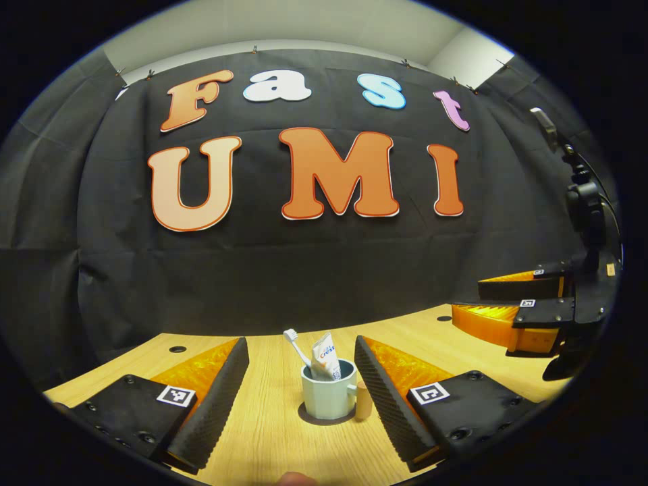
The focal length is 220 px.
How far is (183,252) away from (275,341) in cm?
44.2

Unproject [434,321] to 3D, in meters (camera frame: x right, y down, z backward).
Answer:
(0.394, 0.302, -0.641)

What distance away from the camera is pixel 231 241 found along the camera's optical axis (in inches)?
24.33

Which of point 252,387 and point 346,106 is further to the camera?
point 346,106

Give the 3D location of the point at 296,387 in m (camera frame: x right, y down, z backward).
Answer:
(-0.045, 0.331, -0.346)

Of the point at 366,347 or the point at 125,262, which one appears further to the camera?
the point at 125,262

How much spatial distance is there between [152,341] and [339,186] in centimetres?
89.1

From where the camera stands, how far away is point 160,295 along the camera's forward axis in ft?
1.866

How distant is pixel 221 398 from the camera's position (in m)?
0.066

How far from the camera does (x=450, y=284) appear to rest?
0.808 meters

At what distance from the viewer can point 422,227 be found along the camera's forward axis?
75.7 centimetres

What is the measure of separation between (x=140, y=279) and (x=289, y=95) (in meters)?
0.943

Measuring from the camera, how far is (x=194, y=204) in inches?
22.62

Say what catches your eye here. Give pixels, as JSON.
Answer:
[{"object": "dark coaster", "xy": [308, 418]}]

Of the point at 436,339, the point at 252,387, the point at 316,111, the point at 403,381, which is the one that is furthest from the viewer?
the point at 316,111

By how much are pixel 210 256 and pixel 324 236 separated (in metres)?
0.366

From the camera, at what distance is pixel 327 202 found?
66.7cm

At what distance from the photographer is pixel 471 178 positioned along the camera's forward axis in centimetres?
80.0
